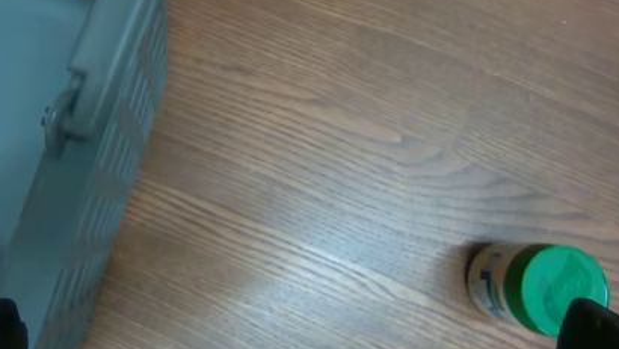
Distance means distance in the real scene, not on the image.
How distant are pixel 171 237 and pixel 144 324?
0.238 feet

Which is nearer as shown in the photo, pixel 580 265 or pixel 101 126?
pixel 101 126

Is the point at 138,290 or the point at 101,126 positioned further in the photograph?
the point at 138,290

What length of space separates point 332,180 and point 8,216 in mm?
270

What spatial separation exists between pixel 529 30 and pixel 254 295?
0.357 m

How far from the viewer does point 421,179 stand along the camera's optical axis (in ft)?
1.467

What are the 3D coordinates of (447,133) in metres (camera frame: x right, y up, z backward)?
(0.124, 0.037, -0.456)

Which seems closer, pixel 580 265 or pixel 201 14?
pixel 580 265

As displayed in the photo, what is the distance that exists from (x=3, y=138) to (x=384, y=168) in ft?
1.065

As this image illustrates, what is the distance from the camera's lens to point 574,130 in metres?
0.476

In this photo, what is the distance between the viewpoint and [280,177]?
1.402ft

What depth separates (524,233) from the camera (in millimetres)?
456

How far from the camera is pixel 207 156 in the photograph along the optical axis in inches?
16.52

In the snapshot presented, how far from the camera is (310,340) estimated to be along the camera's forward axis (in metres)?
0.415

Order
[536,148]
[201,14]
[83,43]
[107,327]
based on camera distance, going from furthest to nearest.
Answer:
1. [536,148]
2. [201,14]
3. [107,327]
4. [83,43]

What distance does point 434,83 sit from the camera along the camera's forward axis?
46.1 cm

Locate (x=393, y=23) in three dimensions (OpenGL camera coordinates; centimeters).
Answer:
(7.7, 14.2, -46.2)

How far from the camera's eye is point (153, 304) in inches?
15.66

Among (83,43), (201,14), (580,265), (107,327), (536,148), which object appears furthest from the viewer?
(536,148)

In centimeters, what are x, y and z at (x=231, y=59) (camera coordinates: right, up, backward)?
(-7.0, 10.3, -43.4)

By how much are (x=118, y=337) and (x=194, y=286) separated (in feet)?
0.238

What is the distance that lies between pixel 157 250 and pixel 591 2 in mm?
474

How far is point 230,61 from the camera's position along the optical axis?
433 millimetres
